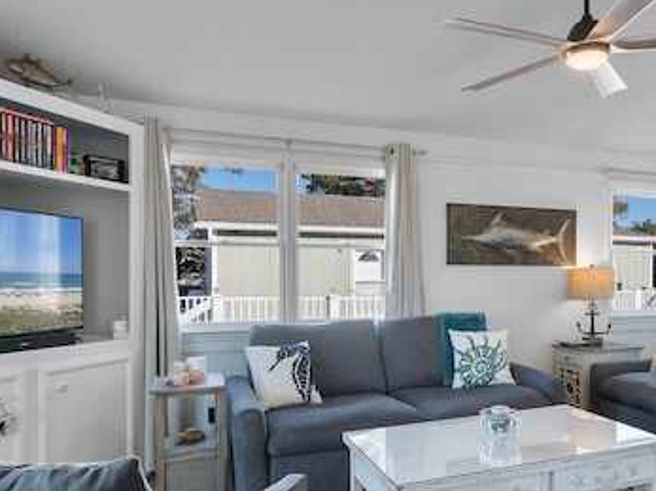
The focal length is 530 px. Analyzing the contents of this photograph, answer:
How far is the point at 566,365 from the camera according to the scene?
4072 millimetres

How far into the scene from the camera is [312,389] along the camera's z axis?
121 inches

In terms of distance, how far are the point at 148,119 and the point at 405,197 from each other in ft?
5.90

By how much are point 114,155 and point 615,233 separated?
429 centimetres

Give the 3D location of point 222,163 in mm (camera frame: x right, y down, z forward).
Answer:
(-726, -576, 4059)

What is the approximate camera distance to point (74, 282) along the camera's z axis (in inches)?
134

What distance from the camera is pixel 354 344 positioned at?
11.4 feet

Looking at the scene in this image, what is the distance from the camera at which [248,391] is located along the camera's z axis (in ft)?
9.74

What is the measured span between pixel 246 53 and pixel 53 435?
235cm

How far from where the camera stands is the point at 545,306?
4.40 meters

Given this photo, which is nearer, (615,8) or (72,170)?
(615,8)

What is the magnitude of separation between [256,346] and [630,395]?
7.90 ft

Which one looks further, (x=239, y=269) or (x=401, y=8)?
(x=239, y=269)

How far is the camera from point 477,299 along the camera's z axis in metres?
4.28

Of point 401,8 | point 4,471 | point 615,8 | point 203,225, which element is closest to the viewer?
point 4,471

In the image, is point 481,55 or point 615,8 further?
point 481,55

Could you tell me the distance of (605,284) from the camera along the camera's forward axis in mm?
4099

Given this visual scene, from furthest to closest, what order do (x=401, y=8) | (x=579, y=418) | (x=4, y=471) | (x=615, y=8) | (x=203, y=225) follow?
(x=203, y=225)
(x=401, y=8)
(x=579, y=418)
(x=615, y=8)
(x=4, y=471)

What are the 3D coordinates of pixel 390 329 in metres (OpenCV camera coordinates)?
(0.45, 0.59, 3.62)

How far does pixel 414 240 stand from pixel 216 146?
5.13 ft

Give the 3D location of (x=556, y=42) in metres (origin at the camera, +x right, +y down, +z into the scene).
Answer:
(0.96, -0.84, 2.14)

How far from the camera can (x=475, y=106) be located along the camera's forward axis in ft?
12.8

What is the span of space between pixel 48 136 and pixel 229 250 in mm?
1330
